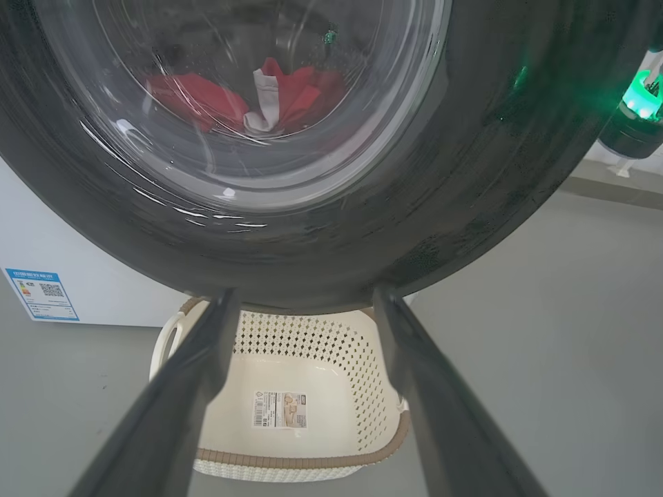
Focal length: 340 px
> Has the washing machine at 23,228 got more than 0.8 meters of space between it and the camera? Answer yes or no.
No.
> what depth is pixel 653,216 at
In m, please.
Around 1.436 meters.
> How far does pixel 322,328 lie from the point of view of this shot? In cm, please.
Around 51.8 centimeters.
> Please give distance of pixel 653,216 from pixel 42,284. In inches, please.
Around 79.2 inches.
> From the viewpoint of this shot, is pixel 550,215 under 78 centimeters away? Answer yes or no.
No.
